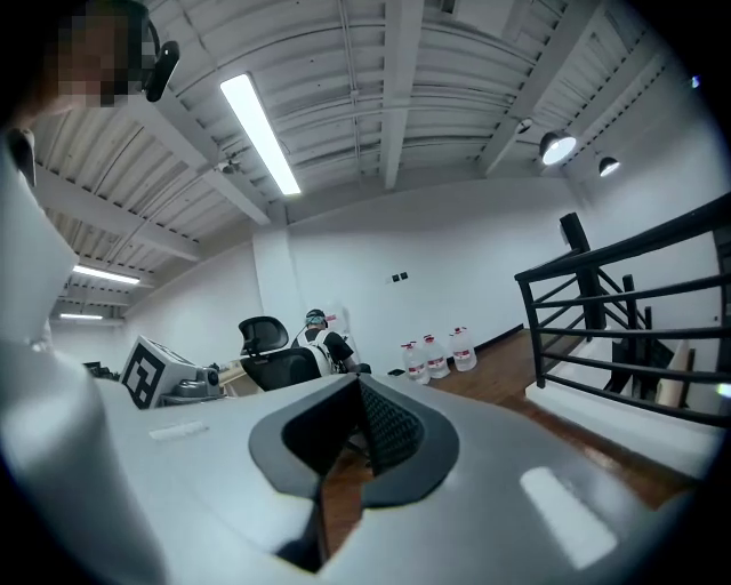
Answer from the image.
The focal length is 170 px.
pixel (331, 167) z-depth: 2.01 meters
estimated depth of pixel (427, 234): 2.33 meters
pixel (337, 209) depth (from camera): 2.40 meters
pixel (498, 344) z distance from camera: 2.05 meters
